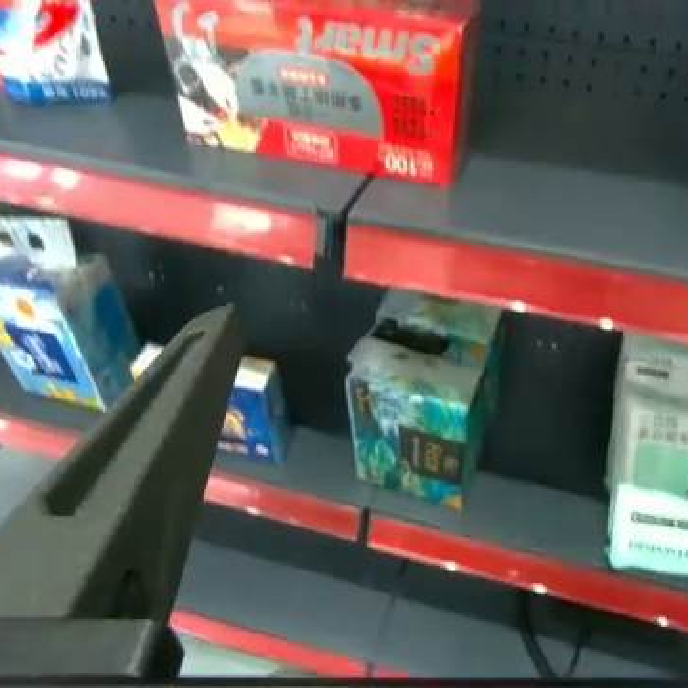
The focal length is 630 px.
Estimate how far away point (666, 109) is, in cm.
60.5
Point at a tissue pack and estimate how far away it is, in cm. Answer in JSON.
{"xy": [255, 436], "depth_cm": 69.1}
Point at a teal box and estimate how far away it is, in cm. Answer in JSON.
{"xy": [50, 308], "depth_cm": 66.3}
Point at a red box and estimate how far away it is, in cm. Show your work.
Pixel: (322, 83)
Edge pixels: (178, 92), (469, 92)
Apparent span = 469 - 178 = 291 px
Real span: about 22.8 cm
Distance from the camera = focal length * real span / apparent span = 630 * 22.8 / 291 = 49.4 cm
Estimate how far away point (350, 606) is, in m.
0.94
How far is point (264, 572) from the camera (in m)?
0.96
